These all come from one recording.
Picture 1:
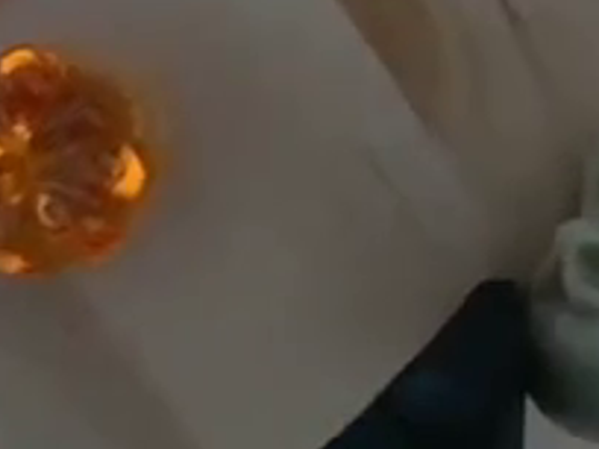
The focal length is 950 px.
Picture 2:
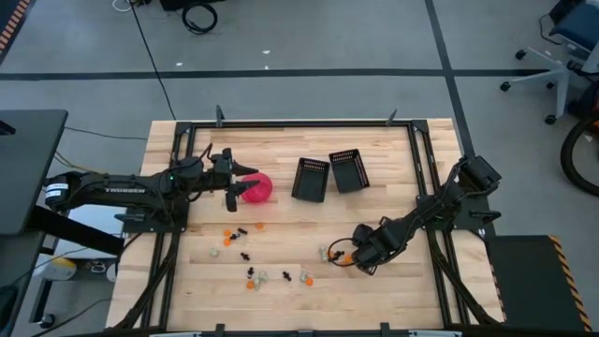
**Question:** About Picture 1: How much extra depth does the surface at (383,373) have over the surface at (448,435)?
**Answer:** 4.0 centimetres

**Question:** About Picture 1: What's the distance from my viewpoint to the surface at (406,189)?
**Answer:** 10.2 centimetres

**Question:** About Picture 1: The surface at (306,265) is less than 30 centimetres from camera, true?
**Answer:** yes

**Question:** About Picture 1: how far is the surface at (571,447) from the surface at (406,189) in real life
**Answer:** 3.7 centimetres

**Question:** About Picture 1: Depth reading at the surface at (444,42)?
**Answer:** 9.6 centimetres

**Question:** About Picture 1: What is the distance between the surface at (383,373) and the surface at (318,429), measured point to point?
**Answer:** 1.0 centimetres

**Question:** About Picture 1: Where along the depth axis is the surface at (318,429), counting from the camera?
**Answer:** 11.3 centimetres

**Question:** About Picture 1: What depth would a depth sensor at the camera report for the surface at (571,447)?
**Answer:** 11.0 centimetres

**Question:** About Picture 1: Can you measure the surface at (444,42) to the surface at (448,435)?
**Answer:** 4.3 centimetres

